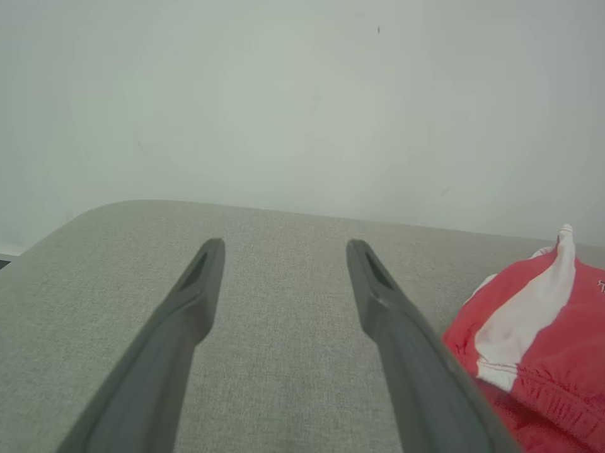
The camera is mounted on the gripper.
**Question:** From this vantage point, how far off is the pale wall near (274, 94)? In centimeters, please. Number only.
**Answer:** 53.5

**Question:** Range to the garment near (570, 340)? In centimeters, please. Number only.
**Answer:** 20.2

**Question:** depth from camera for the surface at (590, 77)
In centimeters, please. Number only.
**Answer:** 52.0

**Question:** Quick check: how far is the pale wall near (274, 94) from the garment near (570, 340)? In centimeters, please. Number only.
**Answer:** 50.2

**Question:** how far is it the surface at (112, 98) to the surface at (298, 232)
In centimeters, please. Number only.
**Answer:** 45.3

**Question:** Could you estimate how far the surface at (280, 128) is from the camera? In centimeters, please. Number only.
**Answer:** 55.9

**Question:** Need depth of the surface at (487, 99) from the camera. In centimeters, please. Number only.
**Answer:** 53.7

